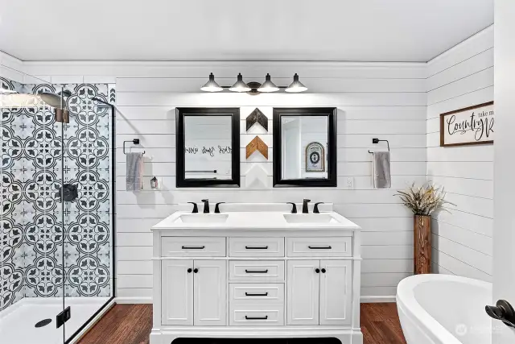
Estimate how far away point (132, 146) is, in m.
3.07
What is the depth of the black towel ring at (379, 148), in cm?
310.9
